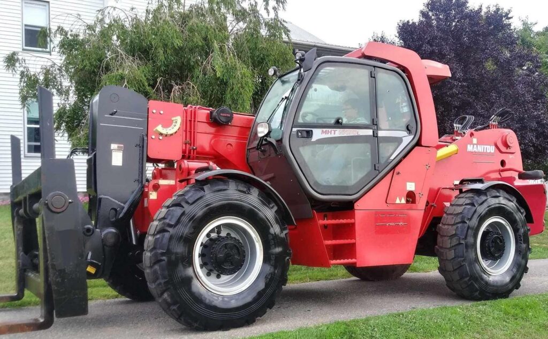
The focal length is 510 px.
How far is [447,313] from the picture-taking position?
474 cm

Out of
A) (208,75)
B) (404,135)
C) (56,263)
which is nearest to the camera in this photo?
(56,263)

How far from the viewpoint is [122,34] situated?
1028 cm

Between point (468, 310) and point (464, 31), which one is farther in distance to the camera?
point (464, 31)

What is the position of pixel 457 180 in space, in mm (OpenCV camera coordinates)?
(2307, 141, 6461)

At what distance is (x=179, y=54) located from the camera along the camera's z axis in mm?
10547

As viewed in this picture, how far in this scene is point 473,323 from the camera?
4504mm

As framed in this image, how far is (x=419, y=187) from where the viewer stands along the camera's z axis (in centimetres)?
572

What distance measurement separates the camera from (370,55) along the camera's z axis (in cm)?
571

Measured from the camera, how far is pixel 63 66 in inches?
433

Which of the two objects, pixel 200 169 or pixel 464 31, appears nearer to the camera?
pixel 200 169

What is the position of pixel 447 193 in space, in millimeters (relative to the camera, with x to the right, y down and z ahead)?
(2102, 286, 6250)

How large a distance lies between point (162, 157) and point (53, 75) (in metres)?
7.27

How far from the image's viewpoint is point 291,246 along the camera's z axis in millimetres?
5457

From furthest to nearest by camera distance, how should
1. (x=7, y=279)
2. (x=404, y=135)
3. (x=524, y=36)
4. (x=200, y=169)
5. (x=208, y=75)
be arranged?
(x=524, y=36), (x=208, y=75), (x=7, y=279), (x=404, y=135), (x=200, y=169)

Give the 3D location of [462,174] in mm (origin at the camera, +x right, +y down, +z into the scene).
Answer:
(2384, 68, 6523)

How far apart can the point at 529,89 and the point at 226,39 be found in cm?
799

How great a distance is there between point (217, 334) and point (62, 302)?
4.04 ft

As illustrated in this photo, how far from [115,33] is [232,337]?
804 cm

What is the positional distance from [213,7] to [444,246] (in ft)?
24.8

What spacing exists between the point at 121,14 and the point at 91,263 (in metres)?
12.0

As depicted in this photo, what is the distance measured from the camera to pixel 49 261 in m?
3.86

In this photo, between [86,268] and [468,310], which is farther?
[468,310]
